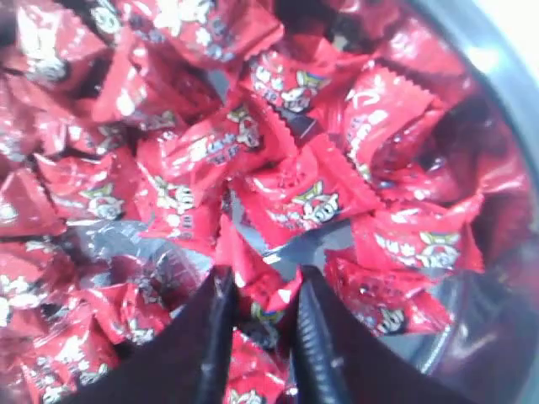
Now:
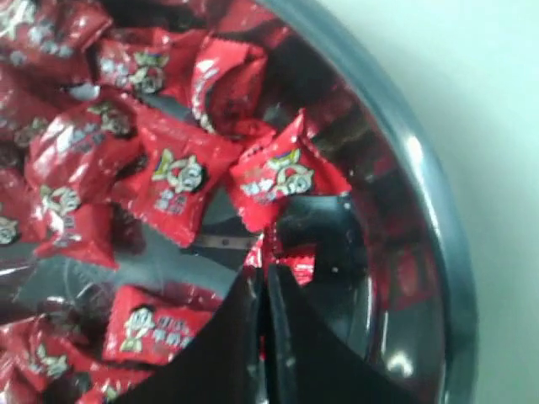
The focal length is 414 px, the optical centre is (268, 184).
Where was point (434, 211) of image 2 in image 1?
out of view
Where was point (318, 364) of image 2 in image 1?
on the gripper
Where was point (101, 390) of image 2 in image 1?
hidden
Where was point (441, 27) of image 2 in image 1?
out of view
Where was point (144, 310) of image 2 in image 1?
hidden
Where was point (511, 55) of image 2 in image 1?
out of view
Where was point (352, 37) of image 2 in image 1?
out of view
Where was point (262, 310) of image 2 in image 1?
on the gripper
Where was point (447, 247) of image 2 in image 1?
out of view
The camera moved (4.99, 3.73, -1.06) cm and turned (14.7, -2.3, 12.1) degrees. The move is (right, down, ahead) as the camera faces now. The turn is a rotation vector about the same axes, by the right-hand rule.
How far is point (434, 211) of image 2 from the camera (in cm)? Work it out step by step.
Same point in image 1: out of view, so can't triangulate
Depth by eye ~ 10.1 cm
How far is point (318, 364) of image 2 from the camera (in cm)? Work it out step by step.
Same point in image 1: it moves with the camera, so can't triangulate
Depth by eye ~ 7.0 cm
